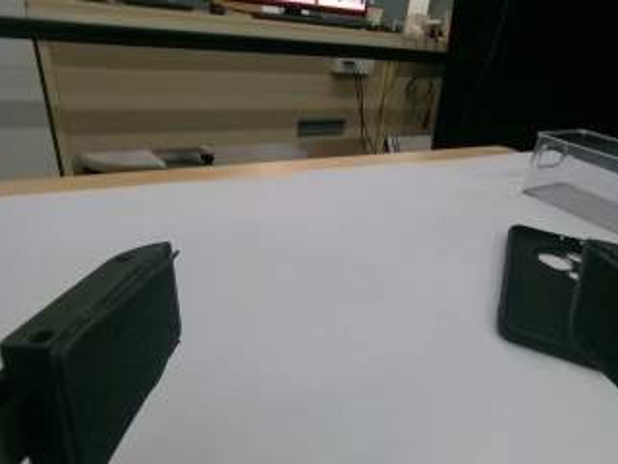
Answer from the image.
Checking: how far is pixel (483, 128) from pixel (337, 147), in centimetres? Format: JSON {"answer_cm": 63.9}
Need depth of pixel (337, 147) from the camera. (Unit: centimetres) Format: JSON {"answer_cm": 182.8}
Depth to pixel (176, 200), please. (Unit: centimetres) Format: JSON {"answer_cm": 39.9}
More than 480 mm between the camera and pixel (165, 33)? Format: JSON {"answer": true}
